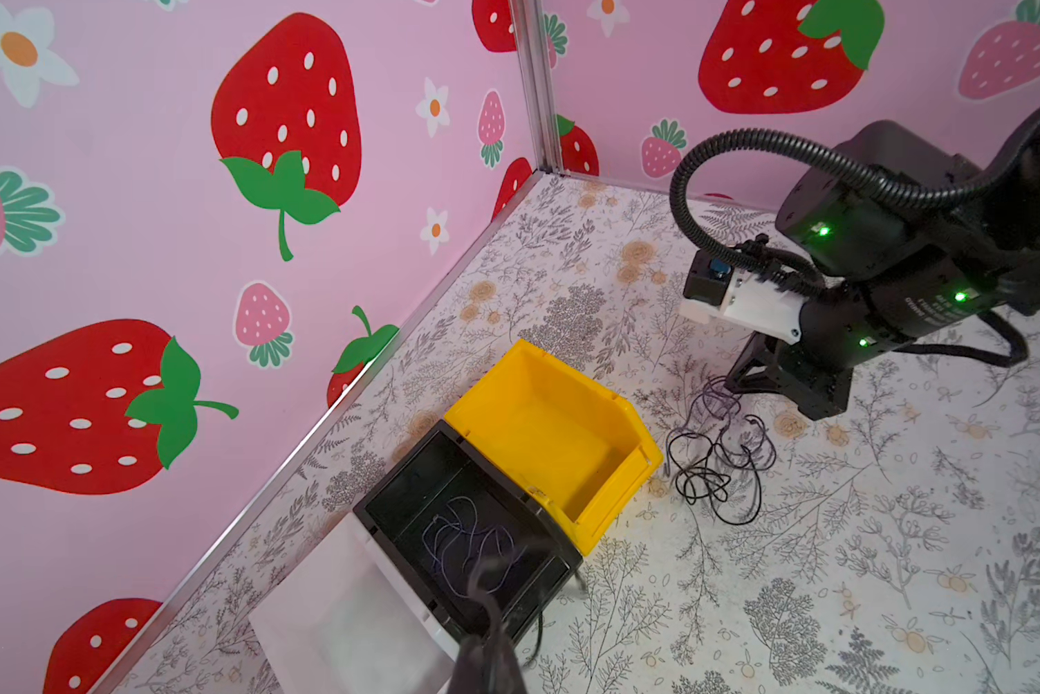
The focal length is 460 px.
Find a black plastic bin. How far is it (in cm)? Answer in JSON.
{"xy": [405, 481], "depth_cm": 45.8}
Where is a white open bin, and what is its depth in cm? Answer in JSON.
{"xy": [339, 626], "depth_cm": 46.2}
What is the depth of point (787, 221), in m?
0.281
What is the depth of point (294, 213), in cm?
51.1
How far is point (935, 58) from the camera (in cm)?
46.1
